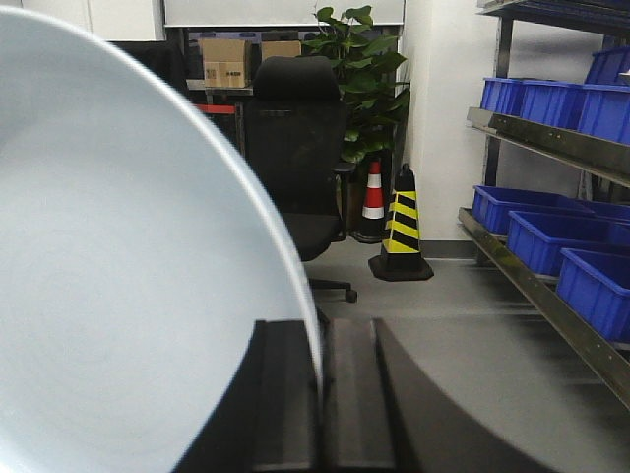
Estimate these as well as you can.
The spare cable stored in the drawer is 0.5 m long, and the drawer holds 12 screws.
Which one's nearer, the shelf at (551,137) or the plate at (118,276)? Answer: It looks like the plate is nearer.
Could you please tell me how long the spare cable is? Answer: 0.5 m
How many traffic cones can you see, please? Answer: Two traffic cones.
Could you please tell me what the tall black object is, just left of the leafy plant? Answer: It is a black office chair with a headrest.
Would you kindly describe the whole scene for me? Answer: A large, white, rounded object fills the left side of the view, close to the camera, with dark gripper parts at the bottom. Behind it is an indoor room with a grey floor, a black office chair, a green plant and traffic cones. Metal shelves holding blue bins stand along the right side.
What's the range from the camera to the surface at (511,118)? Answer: Roughly 2.08m.
